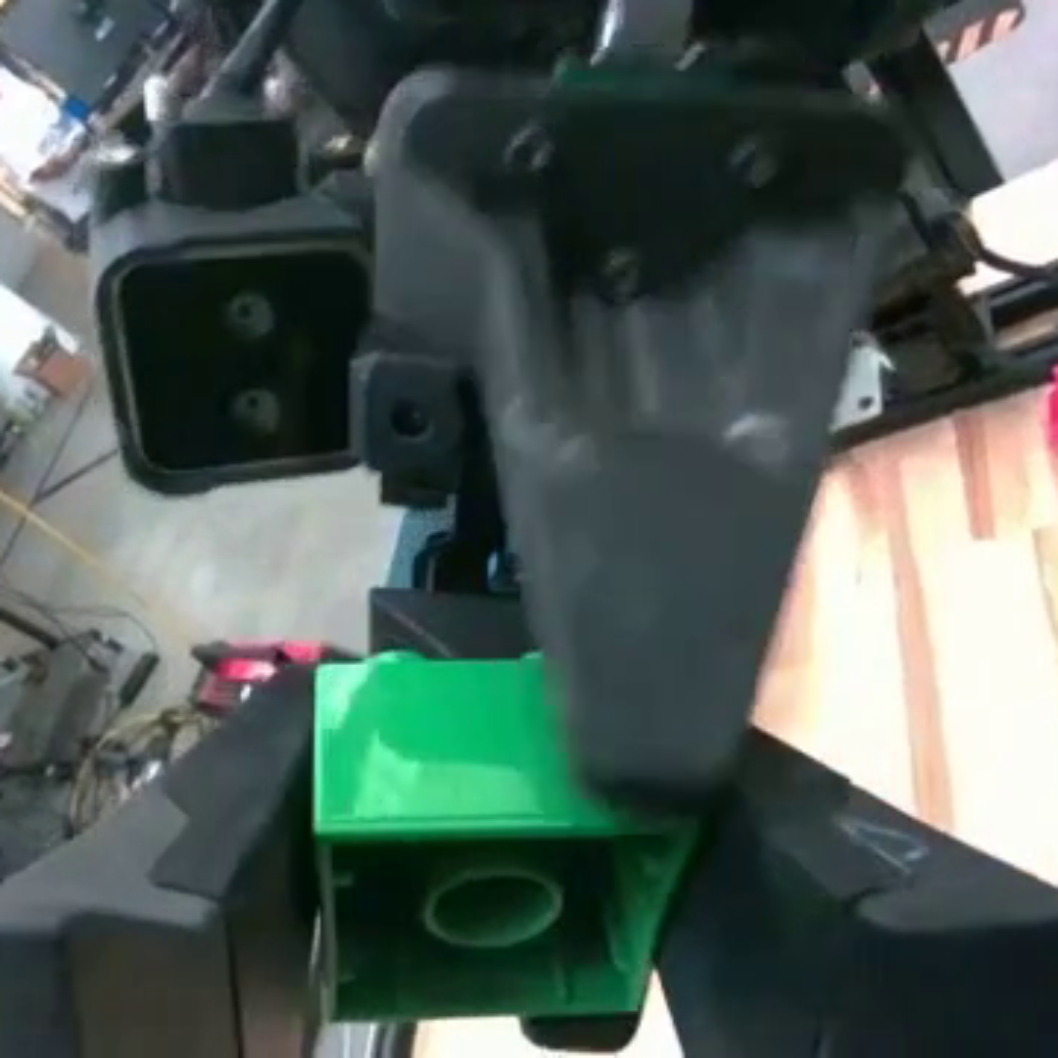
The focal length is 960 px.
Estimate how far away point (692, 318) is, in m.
0.107
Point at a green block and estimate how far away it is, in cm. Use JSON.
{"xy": [492, 883], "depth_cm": 8.8}
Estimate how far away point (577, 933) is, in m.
0.093
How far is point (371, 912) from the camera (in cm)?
8.8
